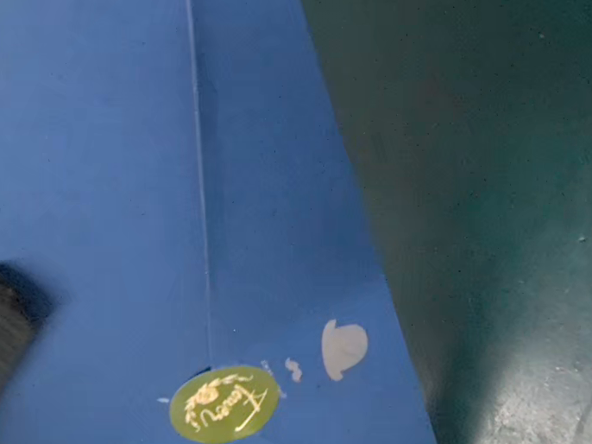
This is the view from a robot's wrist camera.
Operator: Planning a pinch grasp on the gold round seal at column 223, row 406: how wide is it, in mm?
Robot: 33 millimeters
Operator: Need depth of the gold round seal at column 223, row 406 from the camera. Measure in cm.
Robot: 17.7 centimeters
